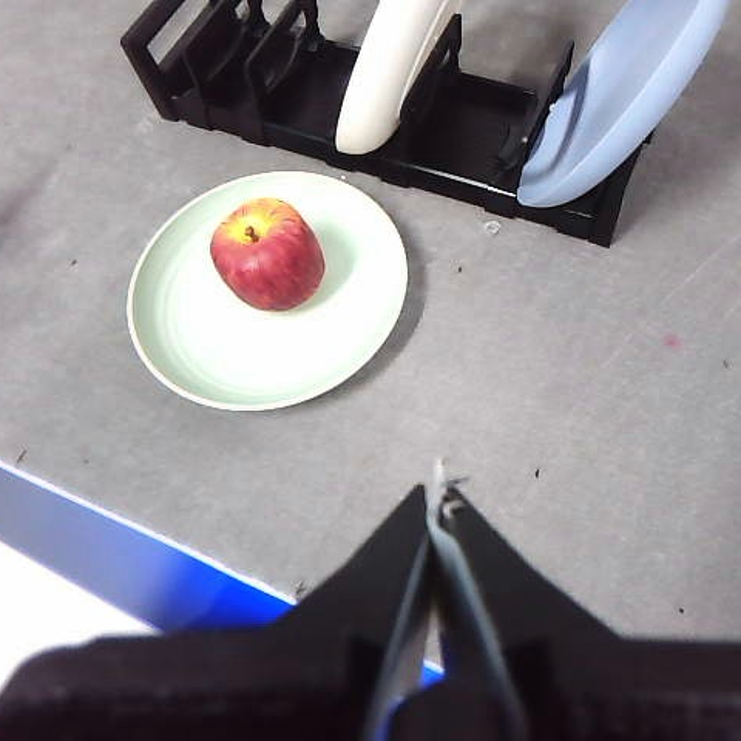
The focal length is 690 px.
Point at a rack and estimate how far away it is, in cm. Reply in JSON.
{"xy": [267, 99], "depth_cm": 56.5}
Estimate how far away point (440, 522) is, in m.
0.11
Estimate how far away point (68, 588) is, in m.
0.43
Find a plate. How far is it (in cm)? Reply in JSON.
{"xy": [224, 354], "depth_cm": 49.2}
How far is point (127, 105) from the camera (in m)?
0.61
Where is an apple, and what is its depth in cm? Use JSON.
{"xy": [267, 258], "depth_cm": 45.2}
